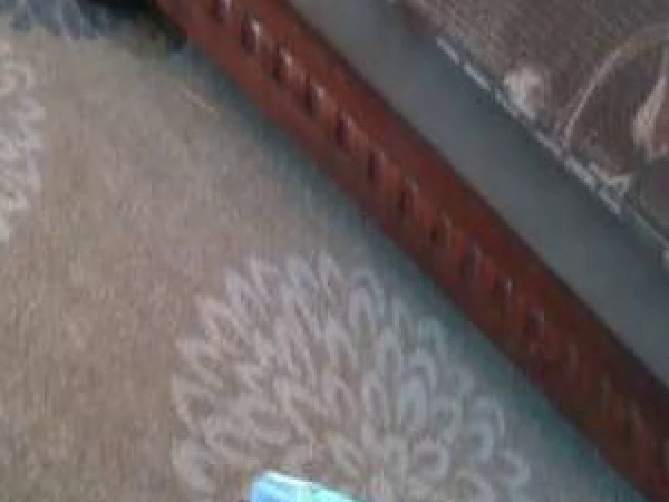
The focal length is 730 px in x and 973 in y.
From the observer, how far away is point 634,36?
57.4 cm

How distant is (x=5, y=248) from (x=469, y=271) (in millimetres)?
450

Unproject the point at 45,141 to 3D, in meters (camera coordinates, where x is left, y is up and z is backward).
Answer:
(0.284, 0.082, -0.685)

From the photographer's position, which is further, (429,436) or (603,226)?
(429,436)

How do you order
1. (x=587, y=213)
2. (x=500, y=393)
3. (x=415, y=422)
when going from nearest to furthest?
1. (x=587, y=213)
2. (x=415, y=422)
3. (x=500, y=393)

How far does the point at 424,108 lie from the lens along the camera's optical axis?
2.398ft

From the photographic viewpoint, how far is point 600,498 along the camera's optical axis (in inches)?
35.58

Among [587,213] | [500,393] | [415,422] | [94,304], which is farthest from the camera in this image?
[500,393]

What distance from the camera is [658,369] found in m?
0.759

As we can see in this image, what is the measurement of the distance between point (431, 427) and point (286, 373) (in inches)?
7.04

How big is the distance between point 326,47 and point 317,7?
0.031 m

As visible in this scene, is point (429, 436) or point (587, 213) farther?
point (429, 436)

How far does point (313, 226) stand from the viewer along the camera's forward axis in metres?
0.855

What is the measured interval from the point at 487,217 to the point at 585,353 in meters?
0.140

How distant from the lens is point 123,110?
771 mm

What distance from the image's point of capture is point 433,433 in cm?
79.7

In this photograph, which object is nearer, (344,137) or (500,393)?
(344,137)

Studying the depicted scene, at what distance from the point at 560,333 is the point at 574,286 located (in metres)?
0.037

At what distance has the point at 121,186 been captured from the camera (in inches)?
28.07

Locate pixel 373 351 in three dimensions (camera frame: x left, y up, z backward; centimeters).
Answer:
(-3.9, -8.2, -80.9)

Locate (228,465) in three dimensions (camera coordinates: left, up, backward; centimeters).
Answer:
(9.3, -14.0, -62.5)

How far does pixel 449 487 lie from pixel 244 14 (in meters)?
0.418

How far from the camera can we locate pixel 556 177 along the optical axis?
2.344ft
